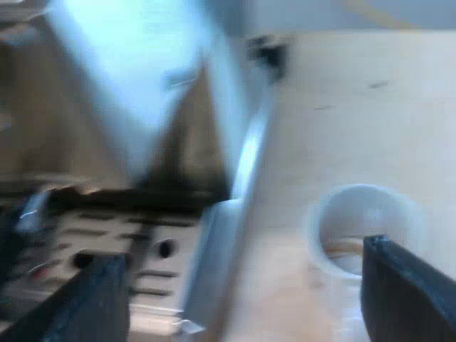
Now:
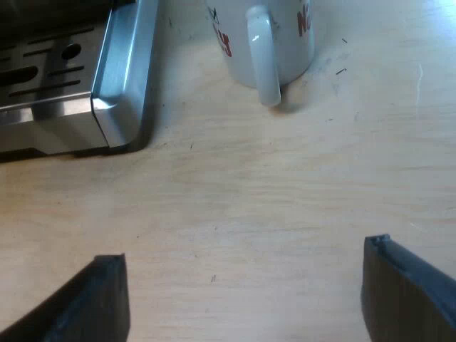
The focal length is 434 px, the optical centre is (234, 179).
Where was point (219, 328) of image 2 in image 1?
out of view
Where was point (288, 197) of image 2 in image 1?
out of view
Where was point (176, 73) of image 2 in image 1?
[255, 267]
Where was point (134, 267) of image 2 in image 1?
out of view
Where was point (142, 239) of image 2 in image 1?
out of view
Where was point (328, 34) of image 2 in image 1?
hidden
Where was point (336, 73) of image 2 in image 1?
hidden
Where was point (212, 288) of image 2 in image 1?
out of view
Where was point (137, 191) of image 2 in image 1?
out of view
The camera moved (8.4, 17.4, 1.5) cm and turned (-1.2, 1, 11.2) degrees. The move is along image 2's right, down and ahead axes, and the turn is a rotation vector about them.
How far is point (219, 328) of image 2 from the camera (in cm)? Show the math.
Match in image 1: out of view, so can't triangulate
Depth by eye ≈ 27.8 cm
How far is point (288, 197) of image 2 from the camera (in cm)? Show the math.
Match in image 1: out of view, so can't triangulate
Depth by eye ≈ 31.7 cm
